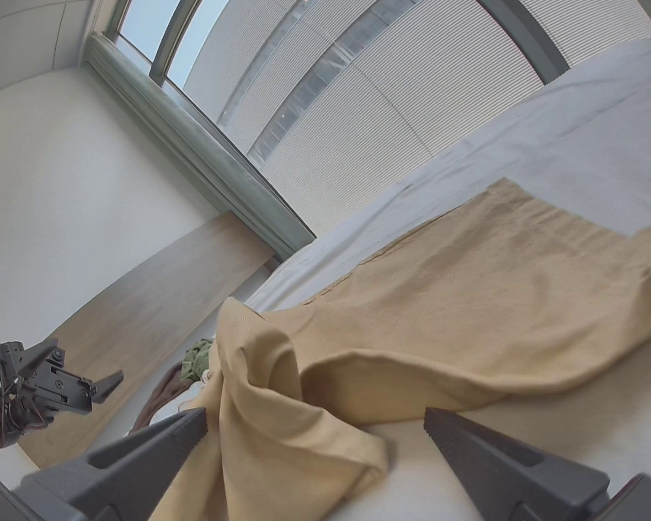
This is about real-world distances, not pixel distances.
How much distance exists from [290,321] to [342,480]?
205mm

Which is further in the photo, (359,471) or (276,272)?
(276,272)

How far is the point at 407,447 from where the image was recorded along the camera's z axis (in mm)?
82

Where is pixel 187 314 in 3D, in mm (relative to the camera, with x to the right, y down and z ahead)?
(-602, 221, 914)

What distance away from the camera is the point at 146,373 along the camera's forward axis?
687mm

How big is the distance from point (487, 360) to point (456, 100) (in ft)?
3.648

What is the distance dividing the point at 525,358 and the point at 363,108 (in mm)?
1162

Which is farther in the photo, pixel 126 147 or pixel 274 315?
pixel 126 147

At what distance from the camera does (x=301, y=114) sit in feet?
3.675

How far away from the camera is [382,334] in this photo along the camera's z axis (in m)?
0.160

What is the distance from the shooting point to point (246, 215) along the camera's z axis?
1314 mm

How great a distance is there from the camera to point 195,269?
105.2cm

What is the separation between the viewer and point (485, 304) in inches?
4.61

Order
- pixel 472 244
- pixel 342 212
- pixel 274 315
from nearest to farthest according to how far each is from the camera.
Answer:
pixel 472 244 < pixel 274 315 < pixel 342 212

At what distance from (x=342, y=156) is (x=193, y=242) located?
2.815ft

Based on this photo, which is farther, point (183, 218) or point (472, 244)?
point (183, 218)

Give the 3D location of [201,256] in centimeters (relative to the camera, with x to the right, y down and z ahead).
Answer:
(-62.0, -3.0, 110.4)

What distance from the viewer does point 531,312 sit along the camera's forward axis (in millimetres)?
88

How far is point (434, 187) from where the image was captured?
410 mm

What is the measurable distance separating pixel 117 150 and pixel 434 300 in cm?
177.7

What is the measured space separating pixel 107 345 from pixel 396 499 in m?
1.053

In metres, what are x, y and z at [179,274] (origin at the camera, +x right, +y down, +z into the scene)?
(-0.676, 0.051, 0.990)

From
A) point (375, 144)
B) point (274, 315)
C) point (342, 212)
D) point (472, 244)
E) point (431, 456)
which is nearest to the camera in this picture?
point (431, 456)
